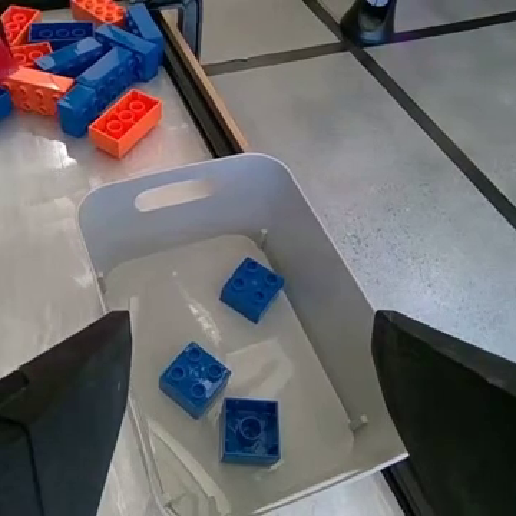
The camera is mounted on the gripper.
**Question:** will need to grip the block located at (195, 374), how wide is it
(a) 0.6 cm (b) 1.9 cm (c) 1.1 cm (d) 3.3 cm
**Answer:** (d)

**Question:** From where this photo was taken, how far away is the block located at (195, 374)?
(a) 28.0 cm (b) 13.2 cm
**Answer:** (a)

